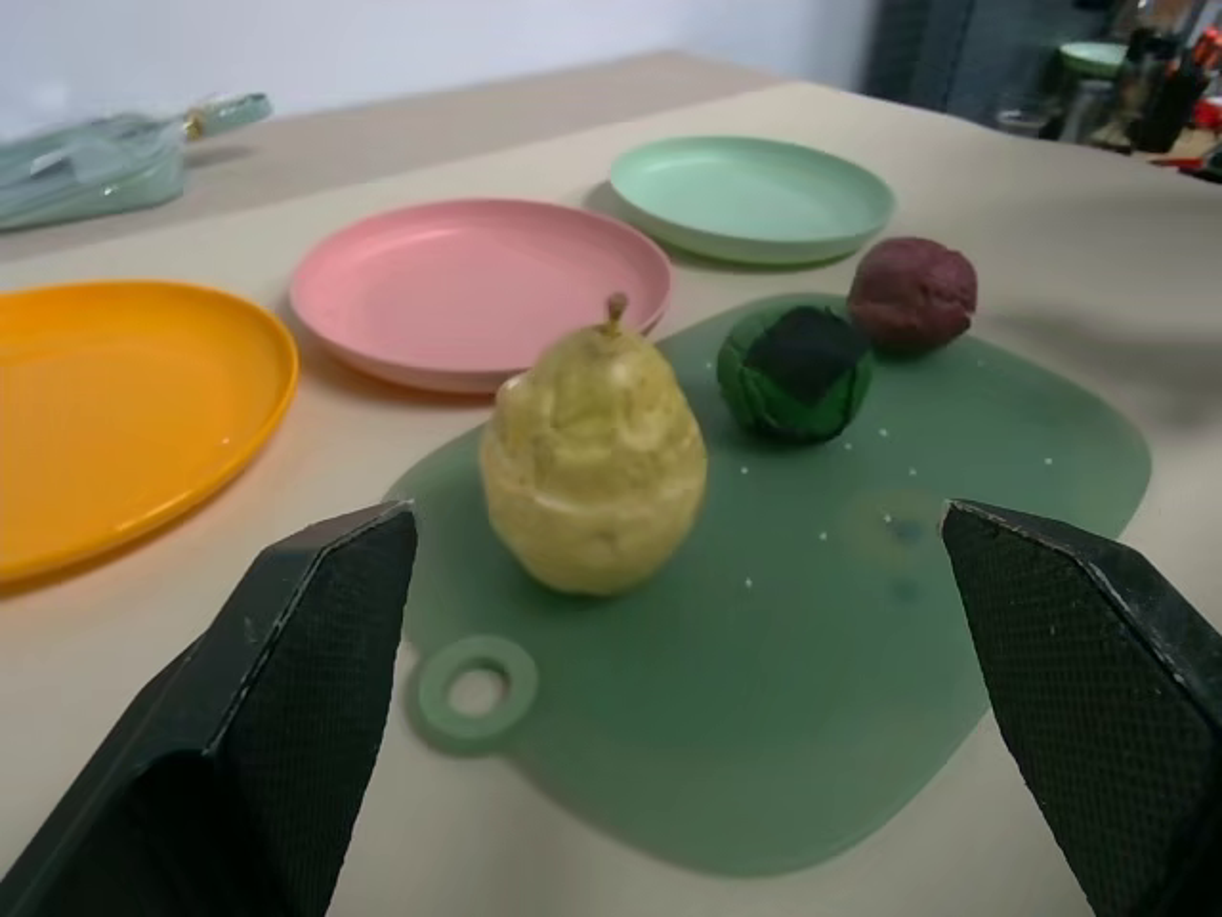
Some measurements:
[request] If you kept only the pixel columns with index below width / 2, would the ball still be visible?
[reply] no
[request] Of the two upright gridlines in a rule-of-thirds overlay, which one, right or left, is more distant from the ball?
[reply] left
